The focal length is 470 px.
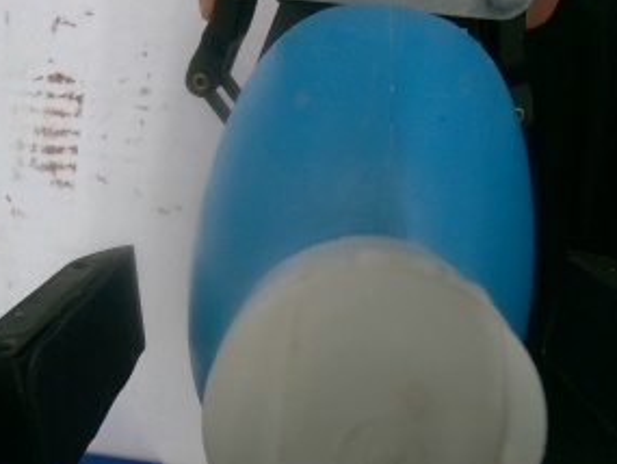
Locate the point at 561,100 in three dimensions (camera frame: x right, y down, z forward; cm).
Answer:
(20.2, -10.4, 38.0)

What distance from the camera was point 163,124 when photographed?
30.0 centimetres

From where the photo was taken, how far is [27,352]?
71 mm

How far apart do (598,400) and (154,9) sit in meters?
0.30

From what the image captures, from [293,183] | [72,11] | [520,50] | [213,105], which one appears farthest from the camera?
[72,11]

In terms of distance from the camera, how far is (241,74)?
29.5cm

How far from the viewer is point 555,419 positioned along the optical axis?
41.1 cm

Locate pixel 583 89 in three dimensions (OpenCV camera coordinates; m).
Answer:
(0.215, -0.111, 0.374)

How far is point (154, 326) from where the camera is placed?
31.9cm

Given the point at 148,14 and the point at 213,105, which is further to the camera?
the point at 148,14

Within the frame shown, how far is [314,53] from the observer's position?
7.9 centimetres

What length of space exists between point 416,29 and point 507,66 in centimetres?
5.9

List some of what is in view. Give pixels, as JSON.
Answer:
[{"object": "blue plastic bottle", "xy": [377, 148]}]

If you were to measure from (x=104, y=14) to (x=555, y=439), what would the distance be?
1.581 ft

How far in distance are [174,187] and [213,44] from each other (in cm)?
18.1

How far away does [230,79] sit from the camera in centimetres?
15.6

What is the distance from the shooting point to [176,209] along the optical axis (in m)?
0.31

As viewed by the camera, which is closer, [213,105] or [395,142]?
[395,142]
